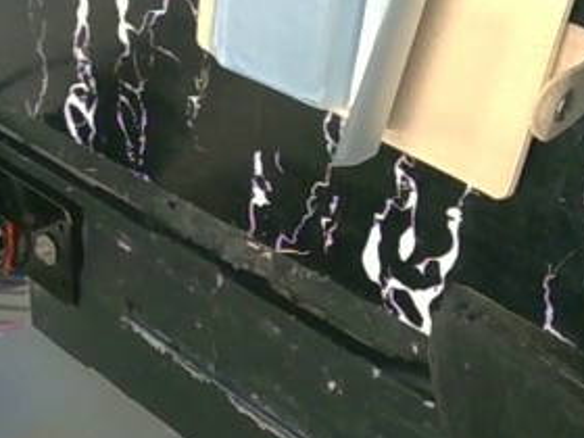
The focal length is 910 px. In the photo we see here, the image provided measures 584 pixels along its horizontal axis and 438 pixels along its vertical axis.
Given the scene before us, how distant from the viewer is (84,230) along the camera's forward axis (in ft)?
1.719

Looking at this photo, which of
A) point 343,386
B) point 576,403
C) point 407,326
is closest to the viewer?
point 576,403

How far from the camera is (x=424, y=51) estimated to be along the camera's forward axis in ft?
1.052

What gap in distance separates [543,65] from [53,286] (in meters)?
0.360

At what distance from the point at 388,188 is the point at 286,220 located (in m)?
0.061

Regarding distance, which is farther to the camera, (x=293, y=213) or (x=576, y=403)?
(x=293, y=213)

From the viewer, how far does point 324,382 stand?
1.402ft

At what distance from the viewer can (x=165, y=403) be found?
520mm

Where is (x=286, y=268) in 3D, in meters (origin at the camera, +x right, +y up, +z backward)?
(-0.004, -0.022, -0.418)

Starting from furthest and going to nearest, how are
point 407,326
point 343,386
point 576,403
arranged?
point 343,386 > point 407,326 > point 576,403

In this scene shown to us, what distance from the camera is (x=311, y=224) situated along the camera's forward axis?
39.5cm

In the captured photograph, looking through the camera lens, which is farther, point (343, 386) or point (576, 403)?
point (343, 386)

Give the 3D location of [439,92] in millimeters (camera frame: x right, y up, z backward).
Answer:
(50, 44, -322)

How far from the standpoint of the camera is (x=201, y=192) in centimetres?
43.9

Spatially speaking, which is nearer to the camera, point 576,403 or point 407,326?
point 576,403

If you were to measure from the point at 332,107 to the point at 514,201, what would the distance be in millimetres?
76

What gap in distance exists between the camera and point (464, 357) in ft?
0.442

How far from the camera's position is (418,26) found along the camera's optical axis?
0.317 metres

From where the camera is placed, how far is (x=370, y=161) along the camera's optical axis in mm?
363

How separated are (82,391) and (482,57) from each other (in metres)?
0.382

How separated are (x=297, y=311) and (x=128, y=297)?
13.1cm

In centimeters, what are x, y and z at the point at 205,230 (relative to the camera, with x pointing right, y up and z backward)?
(-4.4, -0.6, -45.0)

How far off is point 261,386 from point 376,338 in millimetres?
89
